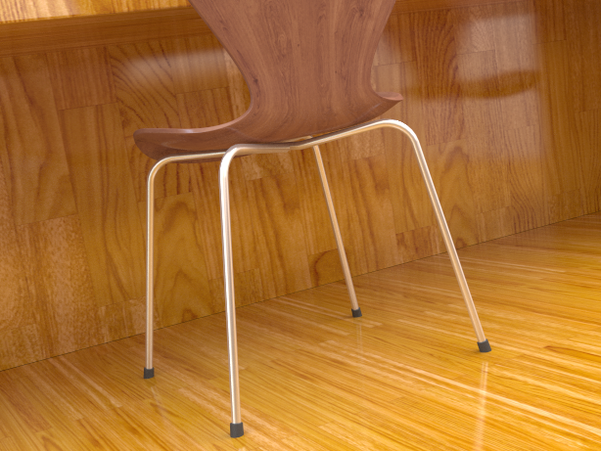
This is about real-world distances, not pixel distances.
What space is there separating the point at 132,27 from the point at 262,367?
0.58 m

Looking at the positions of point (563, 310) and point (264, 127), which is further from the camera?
point (563, 310)

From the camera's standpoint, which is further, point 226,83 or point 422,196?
point 422,196

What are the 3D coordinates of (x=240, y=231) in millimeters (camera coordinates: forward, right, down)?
(1811, -125, 13)

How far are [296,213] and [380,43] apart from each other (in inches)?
16.9

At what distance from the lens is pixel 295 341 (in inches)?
58.6

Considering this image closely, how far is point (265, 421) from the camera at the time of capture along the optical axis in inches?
44.5

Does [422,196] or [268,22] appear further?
[422,196]

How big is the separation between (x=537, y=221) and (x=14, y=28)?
1425 mm

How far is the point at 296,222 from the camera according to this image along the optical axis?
1.87 m

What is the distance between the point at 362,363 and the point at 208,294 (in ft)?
1.83

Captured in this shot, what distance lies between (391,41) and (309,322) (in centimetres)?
71

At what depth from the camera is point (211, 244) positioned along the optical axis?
1.78 meters

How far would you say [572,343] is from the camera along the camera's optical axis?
4.10 ft

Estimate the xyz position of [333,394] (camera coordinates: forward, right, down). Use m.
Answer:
(1.19, 0.05, 0.23)

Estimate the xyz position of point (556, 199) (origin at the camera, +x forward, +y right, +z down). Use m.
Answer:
(2.22, 0.66, -0.07)

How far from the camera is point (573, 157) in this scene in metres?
2.24

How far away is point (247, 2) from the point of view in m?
1.09

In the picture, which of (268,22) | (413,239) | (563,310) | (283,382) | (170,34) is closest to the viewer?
(268,22)

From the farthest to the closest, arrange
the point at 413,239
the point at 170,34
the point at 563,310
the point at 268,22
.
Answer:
the point at 413,239 → the point at 170,34 → the point at 563,310 → the point at 268,22

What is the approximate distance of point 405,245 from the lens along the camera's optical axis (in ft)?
6.59

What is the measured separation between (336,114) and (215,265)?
2.23ft

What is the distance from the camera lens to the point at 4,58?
1.58 m
